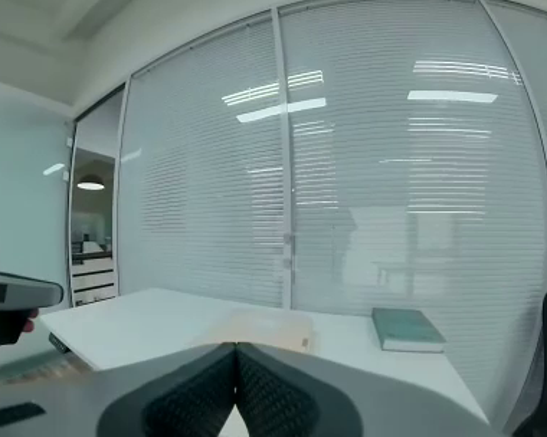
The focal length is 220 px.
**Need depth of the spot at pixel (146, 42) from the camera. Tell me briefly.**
It's 1.197 m away.

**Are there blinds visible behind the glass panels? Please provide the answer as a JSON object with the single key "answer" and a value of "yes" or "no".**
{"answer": "yes"}

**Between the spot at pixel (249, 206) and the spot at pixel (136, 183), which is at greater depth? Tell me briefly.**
I'd go with the spot at pixel (136, 183).

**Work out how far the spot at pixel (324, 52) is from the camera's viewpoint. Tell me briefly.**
About 0.844 m.

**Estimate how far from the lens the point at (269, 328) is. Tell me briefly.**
The camera is 0.513 m from the point at (269, 328).

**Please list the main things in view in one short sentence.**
The view contains a white table, a green book, a pale flat object, glass panels with blinds, a pendant lamp, and black gripper fingers.

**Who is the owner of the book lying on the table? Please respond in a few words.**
The photo cannot tell.

